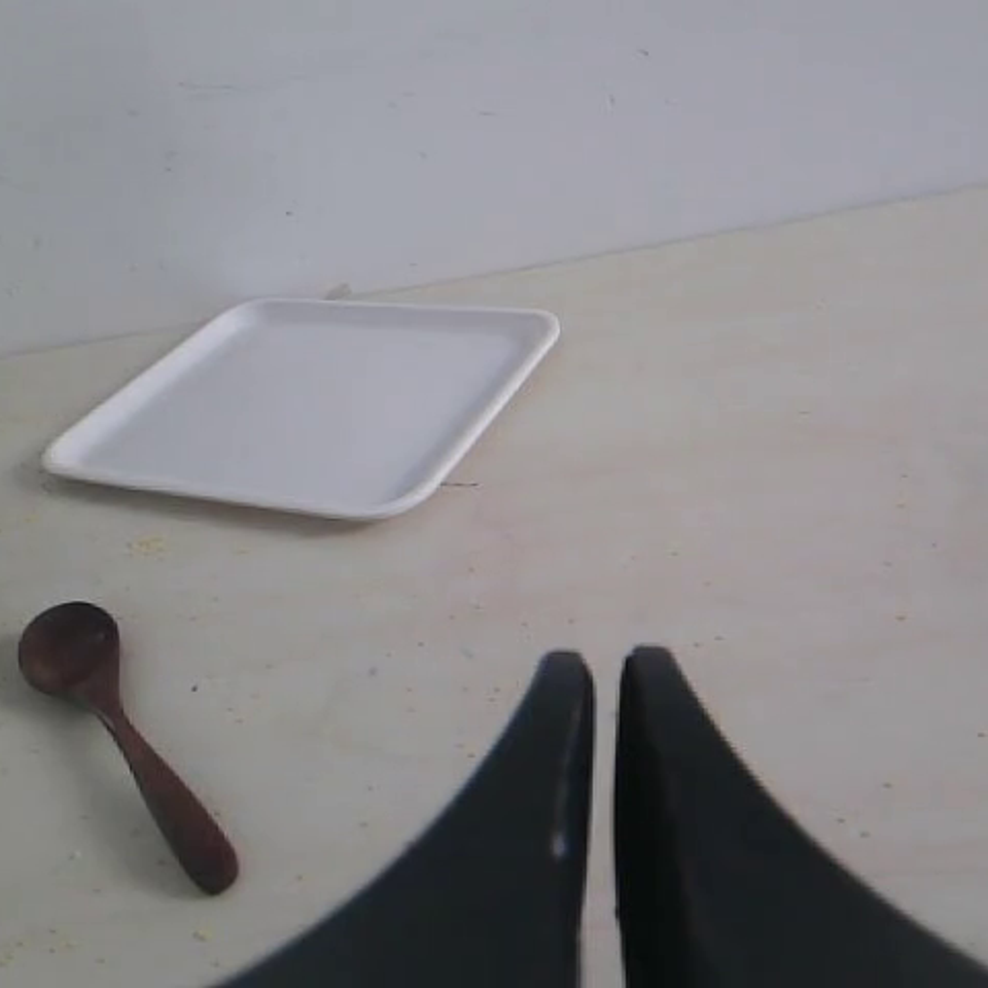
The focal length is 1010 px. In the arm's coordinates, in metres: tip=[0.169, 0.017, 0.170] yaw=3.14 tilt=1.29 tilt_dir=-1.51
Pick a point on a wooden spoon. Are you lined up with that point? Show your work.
Wooden spoon: at (124, 744)
Spot straight below the gripper: below the image
Error right in the image ≈ -0.224 m
Error up in the image ≈ 0.168 m
Image right, in the arm's axes = (cos(yaw), sin(yaw)) = (cos(3.14), sin(3.14)) = (-1.000, 0.002)
Image up, in the arm's axes = (-sin(yaw), cos(yaw)) = (-0.002, -1.000)
Move = error right × image right + error up × image up = -0.224 × (-1.000, 0.002) + 0.168 × (-0.002, -1.000) = (0.224, -0.168) m
Target = tip + move = (0.169, 0.017) + (0.224, -0.168) = (0.393, -0.151) m
Length of the move = √(0.224² + (-0.168)²) = 0.280 m
Lined up (within 0.02 m)? 0.280 ≥ 0.02, so no
